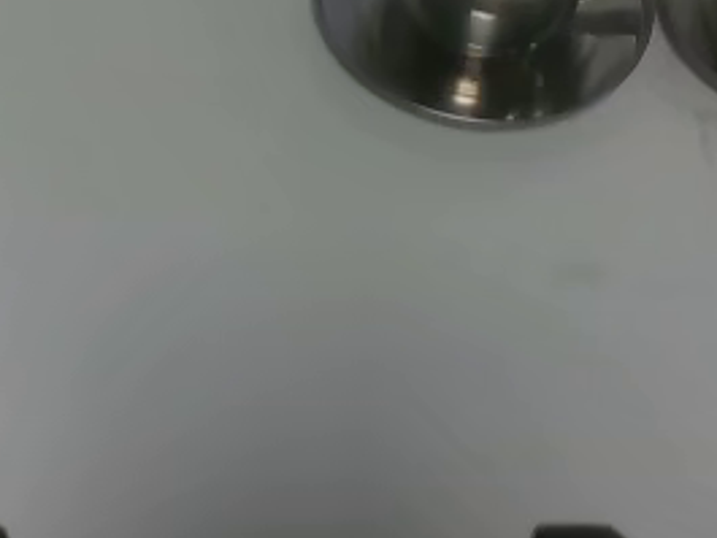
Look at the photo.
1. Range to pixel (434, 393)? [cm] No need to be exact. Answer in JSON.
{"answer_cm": 39}
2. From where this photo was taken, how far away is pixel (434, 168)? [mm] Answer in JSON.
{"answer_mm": 421}
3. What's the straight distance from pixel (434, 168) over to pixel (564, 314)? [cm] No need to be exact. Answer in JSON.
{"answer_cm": 5}
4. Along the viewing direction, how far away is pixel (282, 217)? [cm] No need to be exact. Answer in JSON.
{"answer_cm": 41}
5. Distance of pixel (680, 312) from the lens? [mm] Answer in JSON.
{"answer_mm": 404}
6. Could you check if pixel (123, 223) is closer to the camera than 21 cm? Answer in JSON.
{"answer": false}
